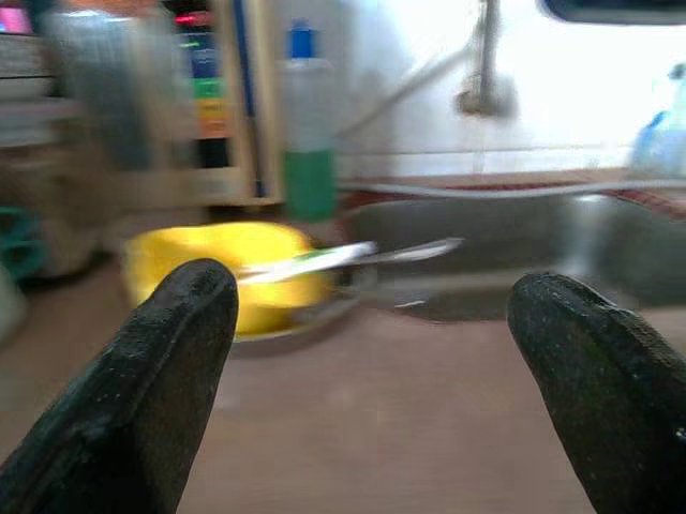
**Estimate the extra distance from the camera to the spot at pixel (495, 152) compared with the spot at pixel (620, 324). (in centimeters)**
59 cm

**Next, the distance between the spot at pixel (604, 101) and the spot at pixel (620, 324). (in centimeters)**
72 cm

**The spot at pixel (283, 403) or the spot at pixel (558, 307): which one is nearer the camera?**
The spot at pixel (558, 307)

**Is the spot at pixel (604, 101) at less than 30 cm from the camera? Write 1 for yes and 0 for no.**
0

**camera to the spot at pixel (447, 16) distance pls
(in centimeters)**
58 cm

